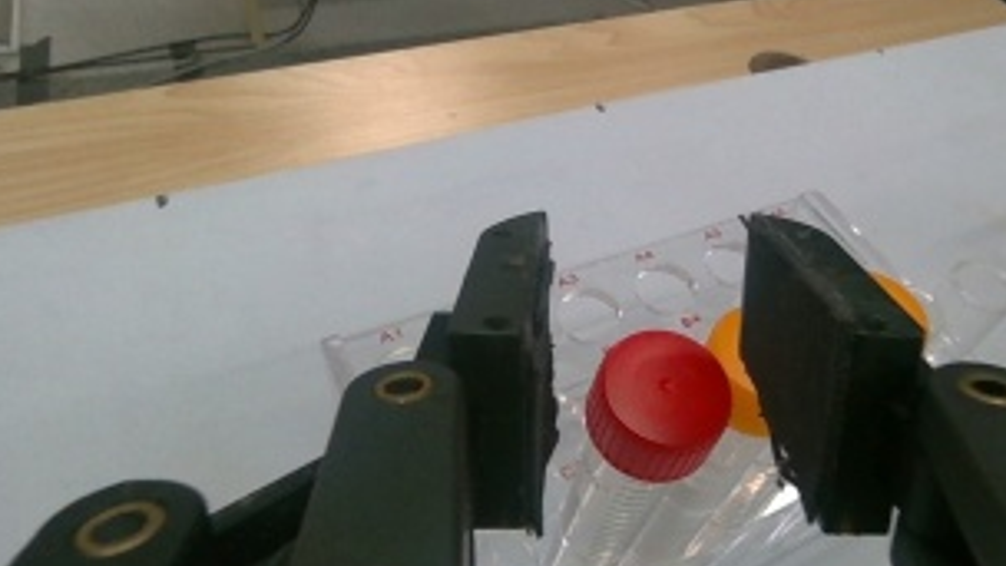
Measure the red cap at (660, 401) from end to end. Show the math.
Actual span ≈ 2.2 cm
Edge pixels: (625, 472), (690, 342)
Span in pixels = √((690 − 625)² + (472 − 342)²) = 145 px
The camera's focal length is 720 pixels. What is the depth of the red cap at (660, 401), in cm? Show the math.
Distance from the camera = focal length × actual span / span in pixels = 720 × 2.2 / 145 = 10.9 cm
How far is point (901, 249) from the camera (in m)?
0.325
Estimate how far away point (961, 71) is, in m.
0.439
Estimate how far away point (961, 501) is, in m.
0.061
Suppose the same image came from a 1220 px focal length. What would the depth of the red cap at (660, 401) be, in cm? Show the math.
Distance from the camera = focal length × actual span / span in pixels = 1220 × 2.2 / 145 = 18.5 cm
